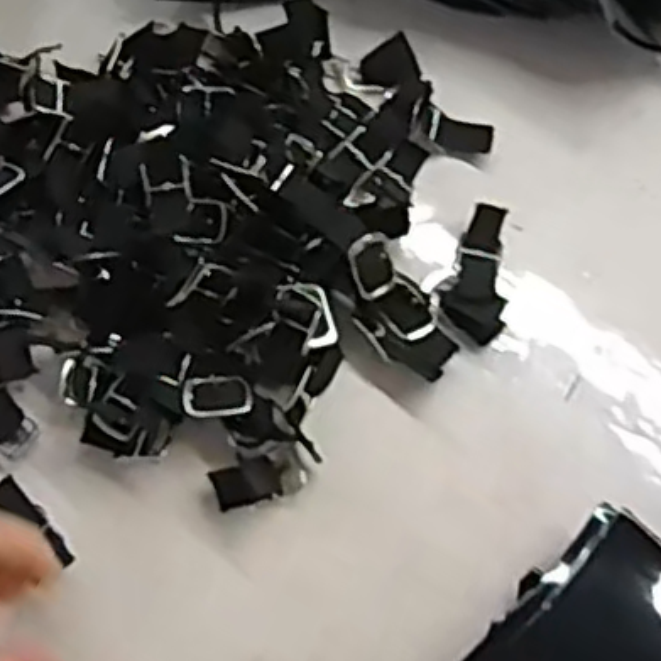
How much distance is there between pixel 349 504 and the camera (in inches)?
15.12

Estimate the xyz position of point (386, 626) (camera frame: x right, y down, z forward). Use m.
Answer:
(0.017, 0.101, 0.369)

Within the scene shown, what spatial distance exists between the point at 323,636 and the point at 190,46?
0.855 ft

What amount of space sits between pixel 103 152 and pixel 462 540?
205mm

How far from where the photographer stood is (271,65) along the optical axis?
1.373 ft

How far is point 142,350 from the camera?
1.253 feet

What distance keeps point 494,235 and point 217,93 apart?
0.441 ft

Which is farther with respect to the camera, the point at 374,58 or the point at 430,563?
the point at 374,58

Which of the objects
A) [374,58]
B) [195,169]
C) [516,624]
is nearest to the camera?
[516,624]

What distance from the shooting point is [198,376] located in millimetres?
382

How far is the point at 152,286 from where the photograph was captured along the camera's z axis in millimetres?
386

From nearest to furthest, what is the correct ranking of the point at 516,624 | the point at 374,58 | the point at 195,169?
the point at 516,624 → the point at 195,169 → the point at 374,58

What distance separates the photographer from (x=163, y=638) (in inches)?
14.19

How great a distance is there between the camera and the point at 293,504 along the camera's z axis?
1.251ft

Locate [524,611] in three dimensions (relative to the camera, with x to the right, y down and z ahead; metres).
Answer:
(0.062, 0.090, 0.353)

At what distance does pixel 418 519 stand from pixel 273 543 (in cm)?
5.4

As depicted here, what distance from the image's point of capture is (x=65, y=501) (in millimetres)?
372

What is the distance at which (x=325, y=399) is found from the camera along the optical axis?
400 millimetres

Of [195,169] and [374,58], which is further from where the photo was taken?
[374,58]

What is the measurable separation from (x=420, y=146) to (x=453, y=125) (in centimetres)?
1.8

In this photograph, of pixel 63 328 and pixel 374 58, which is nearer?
pixel 63 328

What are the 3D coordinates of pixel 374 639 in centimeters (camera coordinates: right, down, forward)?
(1.3, 10.5, 36.7)

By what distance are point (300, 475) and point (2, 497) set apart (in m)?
0.112
